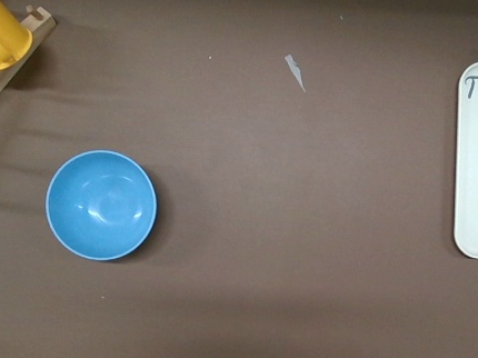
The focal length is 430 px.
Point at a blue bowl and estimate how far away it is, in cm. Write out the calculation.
Location: (101, 204)
Endpoints: (61, 166), (141, 245)
Apparent size = sqrt((141 - 61)^2 + (245 - 166)^2) = 112 px
Physical size: about 13.5 cm
Distance = focal length * physical size / apparent size = 430 * 13.5 / 112 = 51.8 cm
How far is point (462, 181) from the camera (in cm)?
58.1
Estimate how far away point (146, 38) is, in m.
0.57
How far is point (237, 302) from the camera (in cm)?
57.6
